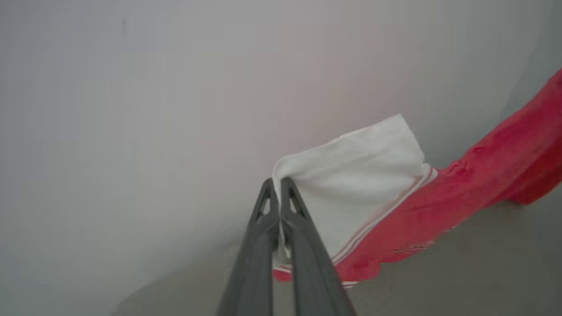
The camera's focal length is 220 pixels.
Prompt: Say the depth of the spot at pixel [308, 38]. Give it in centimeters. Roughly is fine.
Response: Its depth is about 29 cm.

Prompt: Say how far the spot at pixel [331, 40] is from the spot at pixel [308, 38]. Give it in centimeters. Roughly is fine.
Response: Around 3 cm, point to point.

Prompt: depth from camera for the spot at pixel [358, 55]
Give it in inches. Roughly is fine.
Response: Approximately 12 in.

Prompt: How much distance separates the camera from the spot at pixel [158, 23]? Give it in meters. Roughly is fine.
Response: About 0.25 m from the camera.

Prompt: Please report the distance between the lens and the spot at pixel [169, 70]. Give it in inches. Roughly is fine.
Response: I'd estimate 11 in.

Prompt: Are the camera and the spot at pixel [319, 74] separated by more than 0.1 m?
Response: Yes.

